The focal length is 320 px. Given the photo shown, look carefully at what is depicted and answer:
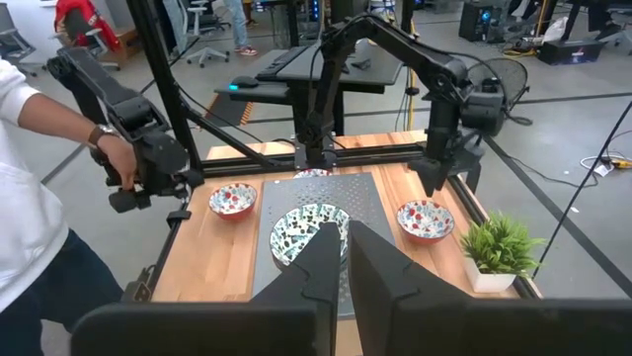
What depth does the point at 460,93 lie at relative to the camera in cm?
60.8

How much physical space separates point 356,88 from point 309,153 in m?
0.39

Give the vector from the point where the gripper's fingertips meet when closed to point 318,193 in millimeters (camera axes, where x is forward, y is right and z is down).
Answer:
(535, -1, 7)

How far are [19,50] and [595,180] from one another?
649.4 centimetres

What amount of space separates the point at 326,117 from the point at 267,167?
0.24m

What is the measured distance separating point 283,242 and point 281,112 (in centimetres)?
287.6

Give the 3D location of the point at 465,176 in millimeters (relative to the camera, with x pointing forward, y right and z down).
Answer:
(891, 422, -11)

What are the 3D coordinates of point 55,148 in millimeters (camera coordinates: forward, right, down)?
(2928, -2373, -290)

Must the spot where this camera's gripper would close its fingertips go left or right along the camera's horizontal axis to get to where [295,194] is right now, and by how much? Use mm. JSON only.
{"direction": "left", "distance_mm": 47}

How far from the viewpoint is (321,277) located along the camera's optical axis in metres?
0.07

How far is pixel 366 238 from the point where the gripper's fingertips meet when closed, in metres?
0.02

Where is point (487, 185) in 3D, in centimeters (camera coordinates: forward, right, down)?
(218.1, 118.3, 3.5)

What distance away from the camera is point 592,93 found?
3174 mm

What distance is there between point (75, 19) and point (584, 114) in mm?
5893

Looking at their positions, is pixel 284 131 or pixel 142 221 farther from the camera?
pixel 284 131

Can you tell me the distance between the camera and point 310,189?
25.87 inches

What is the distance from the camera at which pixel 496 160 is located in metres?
2.40

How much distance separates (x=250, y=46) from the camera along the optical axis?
4.62 metres

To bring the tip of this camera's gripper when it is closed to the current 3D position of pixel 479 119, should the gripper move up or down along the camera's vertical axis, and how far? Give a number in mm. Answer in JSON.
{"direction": "up", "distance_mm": 133}

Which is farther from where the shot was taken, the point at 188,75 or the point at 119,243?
the point at 188,75

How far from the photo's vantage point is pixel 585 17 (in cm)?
434.2

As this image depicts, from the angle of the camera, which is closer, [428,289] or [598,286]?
[428,289]

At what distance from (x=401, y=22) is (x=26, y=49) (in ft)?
17.34

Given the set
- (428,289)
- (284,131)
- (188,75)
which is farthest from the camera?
(188,75)

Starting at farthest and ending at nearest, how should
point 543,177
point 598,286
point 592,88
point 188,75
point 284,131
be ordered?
point 188,75 → point 592,88 → point 284,131 → point 543,177 → point 598,286

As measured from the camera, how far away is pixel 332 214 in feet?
1.57

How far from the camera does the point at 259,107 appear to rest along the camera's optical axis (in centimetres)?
334.8
